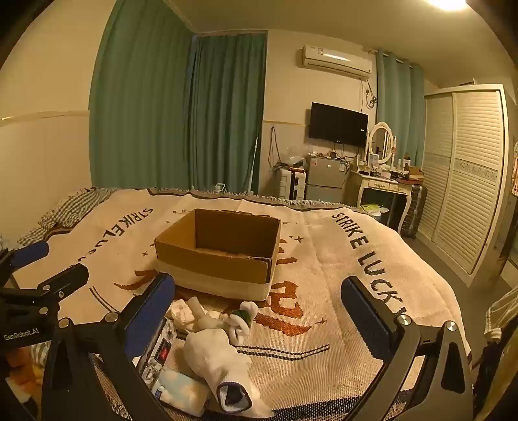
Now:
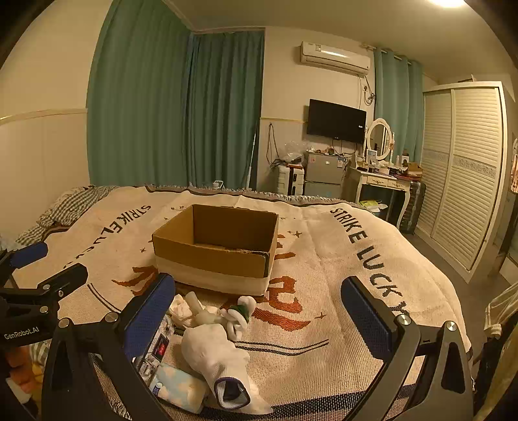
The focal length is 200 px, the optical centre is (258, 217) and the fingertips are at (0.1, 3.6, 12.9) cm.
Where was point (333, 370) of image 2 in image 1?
[333, 375]
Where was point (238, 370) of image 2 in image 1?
[240, 374]
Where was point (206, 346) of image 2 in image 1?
[208, 350]
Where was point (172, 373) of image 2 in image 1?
[174, 377]
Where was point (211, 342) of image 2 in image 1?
[213, 347]
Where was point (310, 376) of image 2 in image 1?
[311, 380]
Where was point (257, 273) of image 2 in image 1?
[259, 279]
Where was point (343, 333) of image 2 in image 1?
[343, 339]
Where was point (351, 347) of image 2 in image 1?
[351, 352]
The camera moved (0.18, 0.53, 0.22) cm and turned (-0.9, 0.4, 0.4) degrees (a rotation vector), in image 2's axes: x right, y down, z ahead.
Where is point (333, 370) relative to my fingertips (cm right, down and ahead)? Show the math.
Same point in image 1: (333, 375)
Lens distortion: too large to triangulate
Depth by eye ≈ 18.3 cm
Right of the camera ≈ 9.4 cm
Down from the camera ≈ 19.4 cm
From the fingertips = (right, down, depth) - fingertips = (9.4, 19.4, 18.3) - (0.1, 3.6, 12.9) = (9.3, 15.8, 5.4) cm
If I closed now, would that point be between the fingertips? no
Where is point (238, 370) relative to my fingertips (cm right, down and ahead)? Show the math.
Same point in image 1: (240, 374)
Lens distortion: too large to triangulate
Depth by eye ≈ 16.5 cm
Right of the camera ≈ -2.1 cm
Down from the camera ≈ 16.2 cm
From the fingertips = (right, down, depth) - fingertips = (-2.1, 16.2, 16.5) - (0.1, 3.6, 12.9) = (-2.2, 12.6, 3.6) cm
If I closed now, would that point be between the fingertips? no
